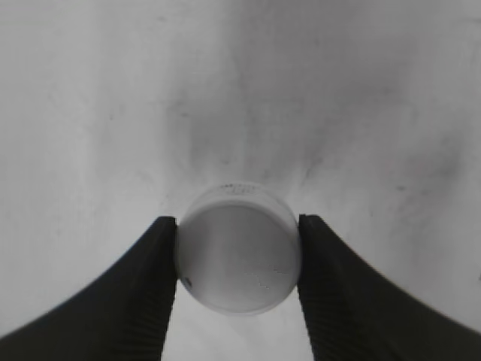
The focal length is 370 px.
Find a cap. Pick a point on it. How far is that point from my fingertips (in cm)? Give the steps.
Where the fingertips would meet: pixel (238, 244), depth: about 12.1 cm
Cap: pixel (237, 247), depth: about 11.2 cm
Ahead = object depth - fingertip depth = 11.2 - 12.1 = -0.9 cm
Right of the fingertips: about 0.0 cm
Down from the fingertips: about -0.1 cm
Straight-line distance = sqrt(ahead^2 + right^2 + down^2) = sqrt((-0.9)^2 + 0.0^2 + (-0.1)^2) = 0.9 cm
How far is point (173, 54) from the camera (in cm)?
13.1
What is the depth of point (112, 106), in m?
0.136
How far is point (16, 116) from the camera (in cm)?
13.9
